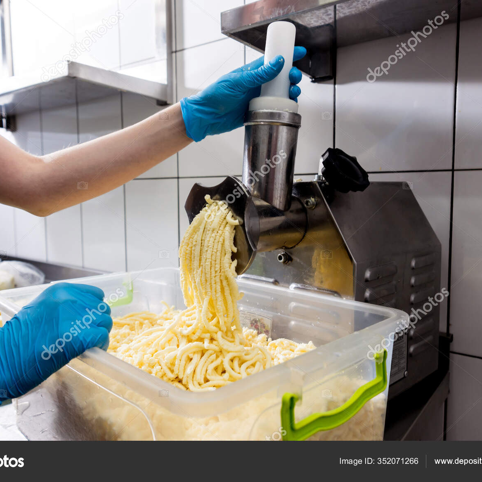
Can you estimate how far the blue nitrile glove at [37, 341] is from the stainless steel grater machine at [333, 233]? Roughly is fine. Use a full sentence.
distance from the stainless steel grater machine at [333, 233] to the blue nitrile glove at [37, 341] is roughly 40 centimeters
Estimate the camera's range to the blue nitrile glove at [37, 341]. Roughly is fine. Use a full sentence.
The image puts the blue nitrile glove at [37, 341] at a depth of 63 centimeters.
